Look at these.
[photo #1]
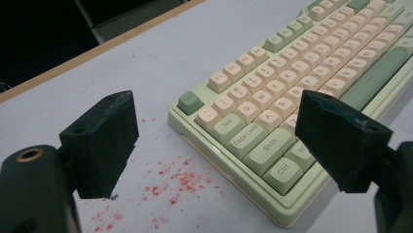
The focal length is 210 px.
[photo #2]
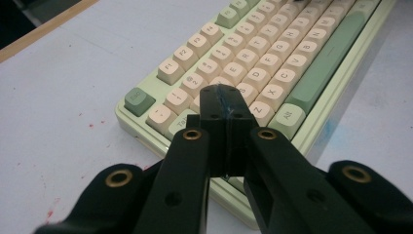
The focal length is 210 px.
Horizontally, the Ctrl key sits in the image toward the left.
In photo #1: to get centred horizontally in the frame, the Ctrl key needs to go left.
